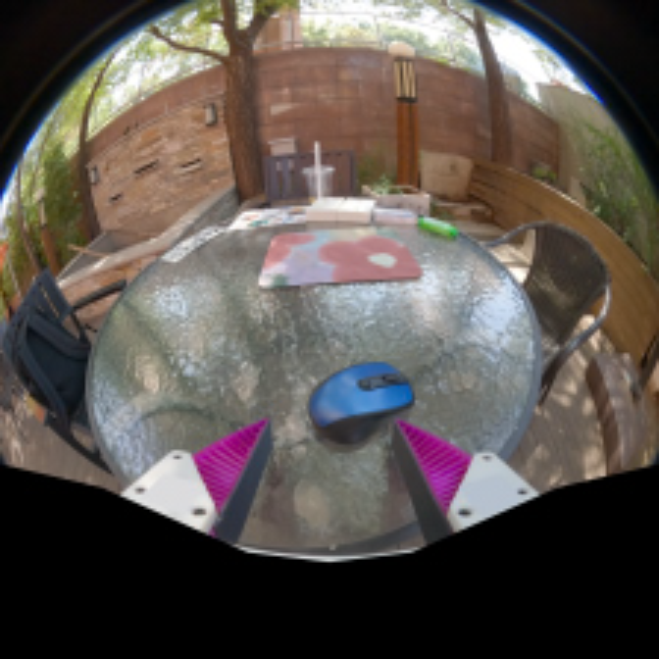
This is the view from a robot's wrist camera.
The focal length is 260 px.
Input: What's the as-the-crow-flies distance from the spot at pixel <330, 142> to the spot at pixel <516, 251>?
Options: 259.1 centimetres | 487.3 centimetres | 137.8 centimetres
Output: 259.1 centimetres
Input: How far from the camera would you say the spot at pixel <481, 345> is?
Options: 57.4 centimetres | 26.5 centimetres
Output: 26.5 centimetres
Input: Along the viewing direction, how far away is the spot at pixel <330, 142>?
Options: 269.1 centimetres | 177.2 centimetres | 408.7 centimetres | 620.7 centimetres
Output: 269.1 centimetres
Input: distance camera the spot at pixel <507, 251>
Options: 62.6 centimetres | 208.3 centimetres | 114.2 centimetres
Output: 208.3 centimetres
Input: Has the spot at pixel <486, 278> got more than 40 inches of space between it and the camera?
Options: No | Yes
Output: No
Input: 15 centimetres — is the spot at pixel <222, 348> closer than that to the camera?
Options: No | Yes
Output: No
